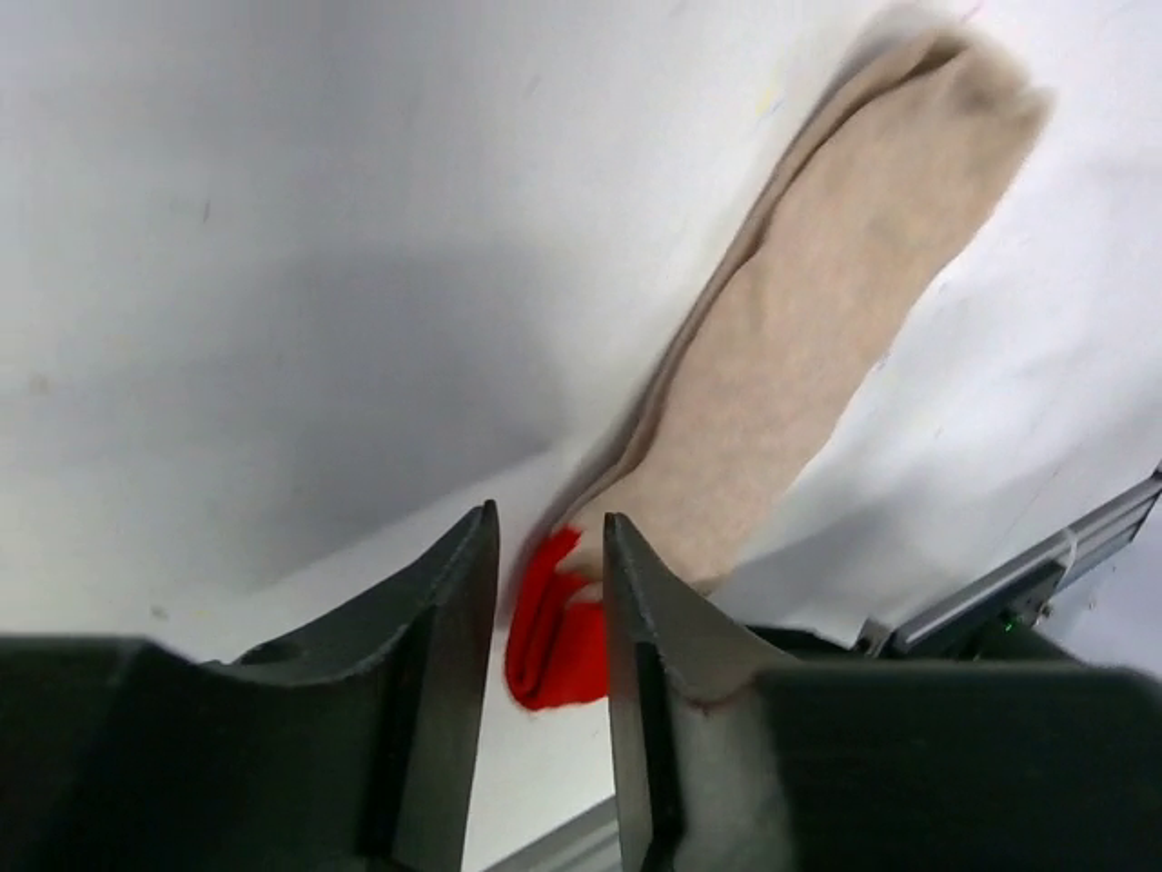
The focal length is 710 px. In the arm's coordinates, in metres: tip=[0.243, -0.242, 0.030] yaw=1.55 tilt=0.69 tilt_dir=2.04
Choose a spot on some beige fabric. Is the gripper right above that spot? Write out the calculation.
Beige fabric: at (890, 180)
Going straight down, the gripper lands at: (492, 469)
Gap right in the image ≈ 0.115 m
Gap up in the image ≈ 0.053 m
Image right, in the arm's axes = (cos(yaw), sin(yaw)) = (cos(1.55), sin(1.55)) = (0.021, 1.000)
Image up, in the arm's axes = (-sin(yaw), cos(yaw)) = (-1.000, 0.021)
Move = gap right × image right + gap up × image up = 0.115 × (0.021, 1.000) + 0.053 × (-1.000, 0.021) = (-0.051, 0.116) m
Target = tip + move = (0.243, -0.242) + (-0.051, 0.116) = (0.192, -0.126) m
Length of the move = √((-0.051)² + 0.116²) = 0.127 m
Lined up (within 0.02 m)? 0.127 ≥ 0.02, so no
